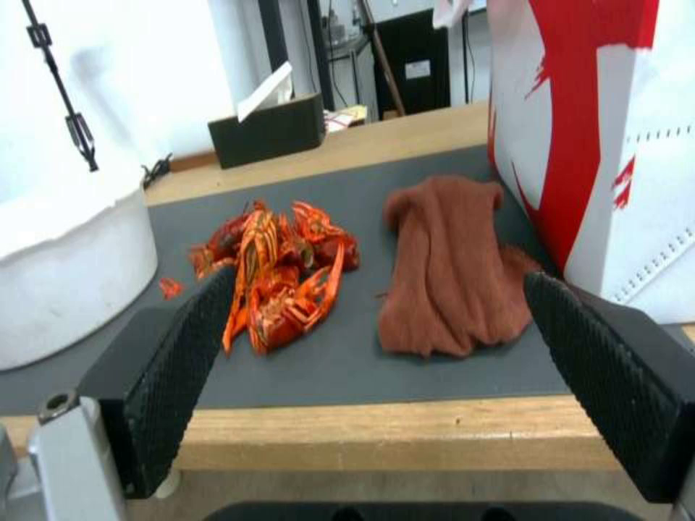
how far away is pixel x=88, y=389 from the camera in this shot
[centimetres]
~6.7 centimetres
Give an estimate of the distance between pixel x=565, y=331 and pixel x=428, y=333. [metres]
~0.143 metres
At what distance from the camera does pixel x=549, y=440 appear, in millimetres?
~196 millimetres
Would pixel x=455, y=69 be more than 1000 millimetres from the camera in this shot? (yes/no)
yes
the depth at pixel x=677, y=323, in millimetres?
~231 millimetres
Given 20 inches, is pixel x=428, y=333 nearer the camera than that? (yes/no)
yes
